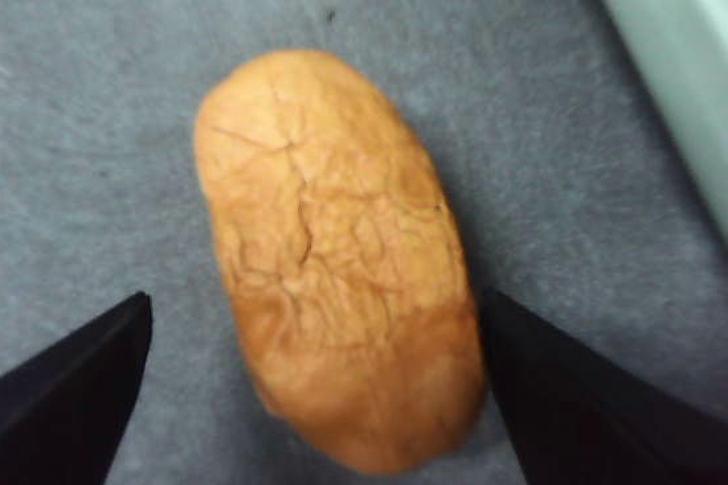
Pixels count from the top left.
Please report the up or down distance, in the wrist camera image, between the gripper's pointing line and the potato. I need it in m. Digits only. Positive means down. -0.016
lateral delta fingertips to the potato
I need it in m. Digits only. Positive means right. 0.004
From where this photo was taken, how far away is the potato in m? Digits only. 0.116
